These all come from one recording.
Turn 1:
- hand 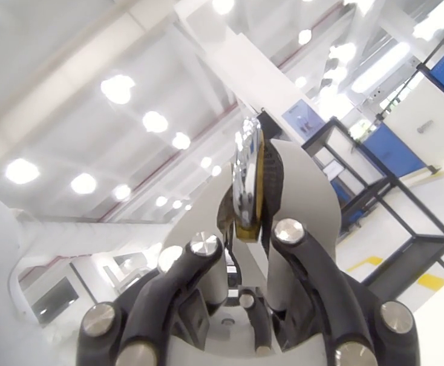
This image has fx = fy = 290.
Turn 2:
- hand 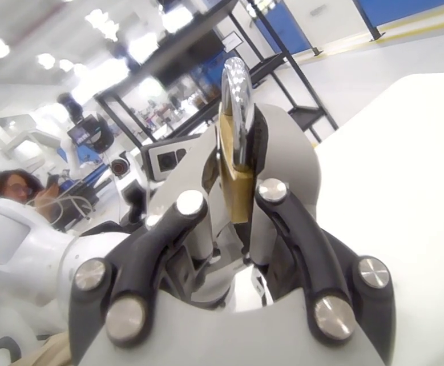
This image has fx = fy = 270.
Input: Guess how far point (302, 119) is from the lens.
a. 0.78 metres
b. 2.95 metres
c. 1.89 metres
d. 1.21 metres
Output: d. 1.21 metres
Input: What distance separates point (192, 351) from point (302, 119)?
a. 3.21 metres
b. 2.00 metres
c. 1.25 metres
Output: c. 1.25 metres
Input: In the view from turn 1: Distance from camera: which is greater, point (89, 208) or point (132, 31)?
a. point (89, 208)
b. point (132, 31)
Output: a. point (89, 208)
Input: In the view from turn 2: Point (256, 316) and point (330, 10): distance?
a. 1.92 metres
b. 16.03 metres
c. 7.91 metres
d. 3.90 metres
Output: d. 3.90 metres
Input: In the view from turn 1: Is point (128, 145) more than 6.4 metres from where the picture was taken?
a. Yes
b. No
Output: b. No
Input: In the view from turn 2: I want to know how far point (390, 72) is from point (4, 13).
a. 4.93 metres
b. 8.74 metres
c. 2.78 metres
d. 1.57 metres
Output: a. 4.93 metres
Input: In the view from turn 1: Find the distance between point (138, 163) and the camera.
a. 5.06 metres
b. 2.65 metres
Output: a. 5.06 metres
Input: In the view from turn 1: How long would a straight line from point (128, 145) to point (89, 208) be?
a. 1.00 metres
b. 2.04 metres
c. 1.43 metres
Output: c. 1.43 metres
